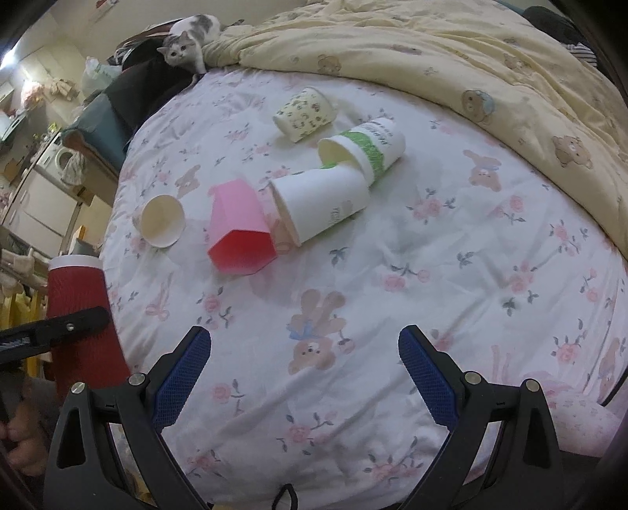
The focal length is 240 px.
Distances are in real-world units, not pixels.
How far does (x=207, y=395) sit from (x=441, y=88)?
482 millimetres

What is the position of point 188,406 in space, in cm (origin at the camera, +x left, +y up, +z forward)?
(12.1, -15.1, 19.8)

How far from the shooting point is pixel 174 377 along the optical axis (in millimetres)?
73

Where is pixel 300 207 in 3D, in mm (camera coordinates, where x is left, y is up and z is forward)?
(4, 45, 198)

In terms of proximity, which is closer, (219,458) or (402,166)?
(219,458)

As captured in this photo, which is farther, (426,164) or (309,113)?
(309,113)

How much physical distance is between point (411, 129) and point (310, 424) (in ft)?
1.156

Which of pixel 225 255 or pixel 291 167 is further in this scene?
pixel 291 167

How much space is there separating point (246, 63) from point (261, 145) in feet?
1.405

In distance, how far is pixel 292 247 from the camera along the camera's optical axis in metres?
0.251

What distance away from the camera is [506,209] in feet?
0.622

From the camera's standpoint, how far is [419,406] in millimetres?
152

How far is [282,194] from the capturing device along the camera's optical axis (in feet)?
0.643

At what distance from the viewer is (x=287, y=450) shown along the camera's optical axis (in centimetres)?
15.6

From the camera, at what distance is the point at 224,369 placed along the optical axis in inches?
8.45

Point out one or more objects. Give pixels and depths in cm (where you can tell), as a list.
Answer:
- yellow duvet [471, 59]
- floral sheet [393, 314]: 19.6 cm
- cat [188, 39]

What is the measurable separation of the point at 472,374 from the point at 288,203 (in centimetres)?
17.4

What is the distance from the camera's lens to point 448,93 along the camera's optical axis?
0.233m
